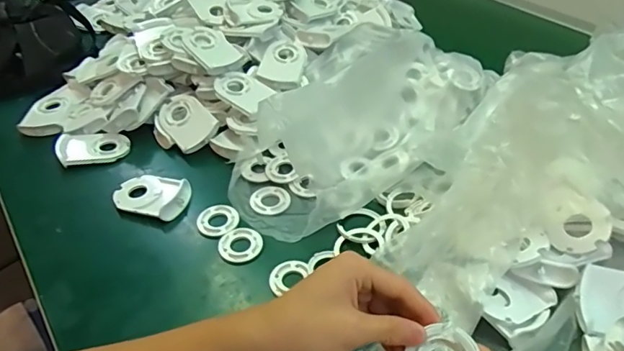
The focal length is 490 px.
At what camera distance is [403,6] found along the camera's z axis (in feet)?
2.958

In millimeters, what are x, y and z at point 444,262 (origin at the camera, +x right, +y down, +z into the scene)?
(122, 81, 454)

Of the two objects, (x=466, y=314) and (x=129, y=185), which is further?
(x=129, y=185)

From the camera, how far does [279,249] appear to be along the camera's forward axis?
50.2 centimetres

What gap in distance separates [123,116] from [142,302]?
0.271 meters

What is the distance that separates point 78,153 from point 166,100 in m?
0.129

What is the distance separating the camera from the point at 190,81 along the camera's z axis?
2.256 ft

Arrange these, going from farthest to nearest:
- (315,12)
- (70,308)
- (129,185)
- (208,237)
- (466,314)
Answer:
(315,12) > (129,185) > (208,237) > (70,308) > (466,314)

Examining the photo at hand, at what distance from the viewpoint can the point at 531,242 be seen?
44.9 cm

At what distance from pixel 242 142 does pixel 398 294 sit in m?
0.316

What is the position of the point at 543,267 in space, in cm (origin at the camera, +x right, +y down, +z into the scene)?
(20.5, 8.2, 43.6)

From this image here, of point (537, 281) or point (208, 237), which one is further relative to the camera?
point (208, 237)

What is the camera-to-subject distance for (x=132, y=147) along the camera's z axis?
64.7cm

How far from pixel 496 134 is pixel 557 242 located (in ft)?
0.398

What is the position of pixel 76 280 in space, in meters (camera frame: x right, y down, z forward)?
(-0.229, 0.102, 0.479)

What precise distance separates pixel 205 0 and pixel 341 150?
0.340 metres

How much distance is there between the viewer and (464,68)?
0.641 metres

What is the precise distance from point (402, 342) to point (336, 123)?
0.312 m

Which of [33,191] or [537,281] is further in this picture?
[33,191]

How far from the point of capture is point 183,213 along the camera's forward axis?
0.551m

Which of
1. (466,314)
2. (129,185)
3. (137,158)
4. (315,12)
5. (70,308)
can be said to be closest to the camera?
(466,314)

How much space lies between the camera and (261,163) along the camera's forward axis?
600 mm

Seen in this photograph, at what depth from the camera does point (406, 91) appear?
65.1cm
